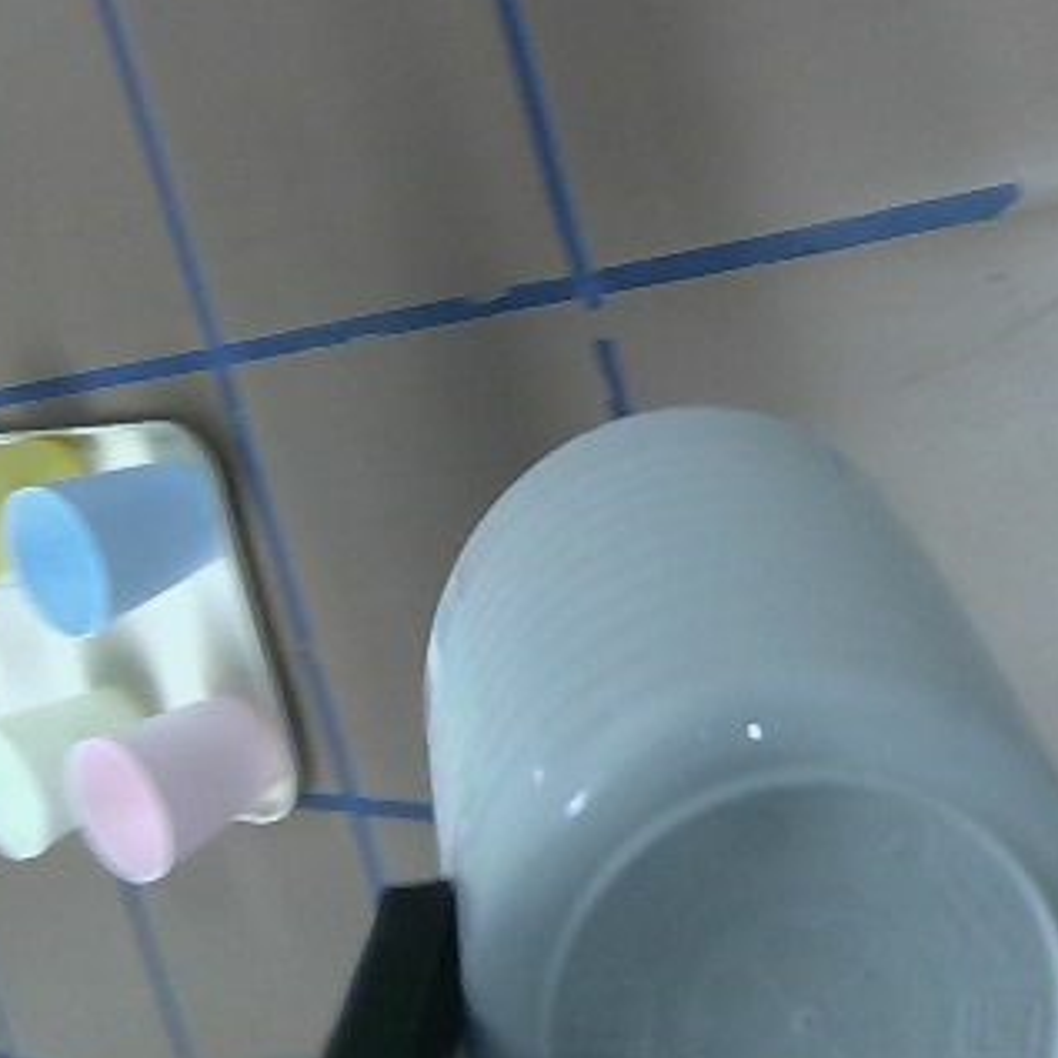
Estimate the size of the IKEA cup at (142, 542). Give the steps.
Physical size ≈ 9.6 cm
Endpoints: (15, 571), (217, 526)
Size in the image = sqrt((217 - 15)^2 + (571 - 526)^2) = 207 px
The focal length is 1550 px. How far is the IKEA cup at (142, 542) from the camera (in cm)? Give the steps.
Distance = focal length * physical size / size in the image = 1550 * 9.6 / 207 = 71.9 cm
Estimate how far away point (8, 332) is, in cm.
85.6
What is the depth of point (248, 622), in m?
0.79
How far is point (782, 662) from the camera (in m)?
0.13
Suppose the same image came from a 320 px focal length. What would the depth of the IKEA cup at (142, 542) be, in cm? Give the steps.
Distance = focal length * physical size / size in the image = 320 * 9.6 / 207 = 14.8 cm
